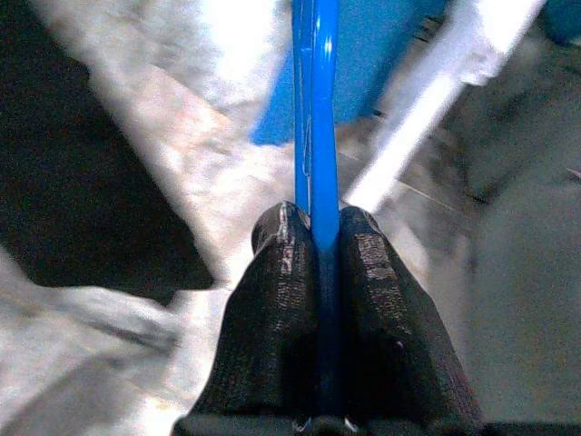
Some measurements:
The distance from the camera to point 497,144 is 40.6 inches.
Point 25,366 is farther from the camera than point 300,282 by 23.7 inches.
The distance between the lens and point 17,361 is 26.3 inches.
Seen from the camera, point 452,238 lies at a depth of 41.9 inches.
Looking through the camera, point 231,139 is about 41.3 inches away.
